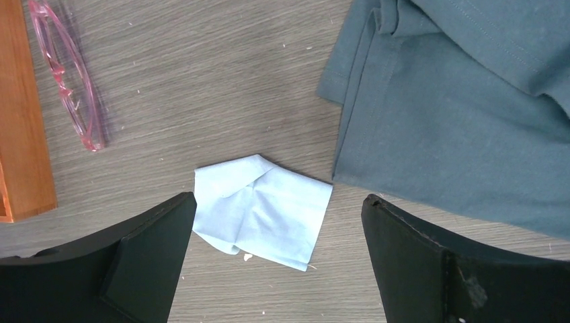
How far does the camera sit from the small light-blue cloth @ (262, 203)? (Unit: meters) About 0.271 meters.
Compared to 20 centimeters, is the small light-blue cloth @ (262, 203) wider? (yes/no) No.
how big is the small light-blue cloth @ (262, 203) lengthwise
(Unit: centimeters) About 12.8 centimeters.
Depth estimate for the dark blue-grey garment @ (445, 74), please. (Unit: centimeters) About 21.1 centimeters.
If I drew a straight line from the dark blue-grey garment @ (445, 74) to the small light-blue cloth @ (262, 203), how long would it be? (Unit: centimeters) About 18.2 centimeters.
